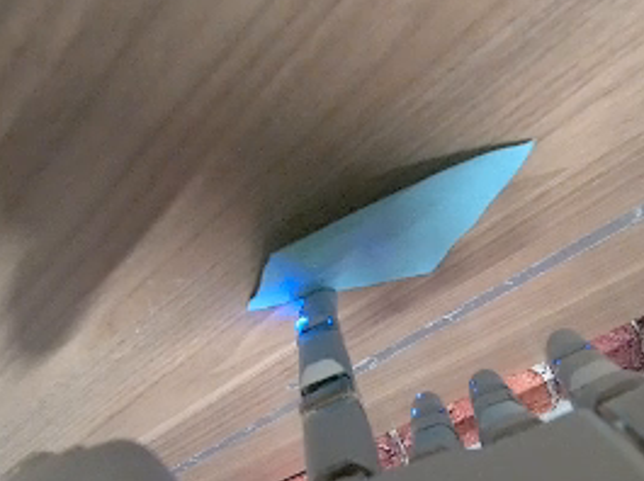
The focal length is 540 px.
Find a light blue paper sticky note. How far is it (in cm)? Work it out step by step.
Position in the image: (382, 244)
Edges: (248, 309), (499, 191)
Span in the image = sqrt((499 - 248)**2 + (309 - 191)**2) = 277 px
True span ~ 9.2 cm
Depth = focal length * true span / span in the image = 540 * 9.2 / 277 = 17.9 cm
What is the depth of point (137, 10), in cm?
8.5
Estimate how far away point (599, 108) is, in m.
0.154
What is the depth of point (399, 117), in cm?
12.8
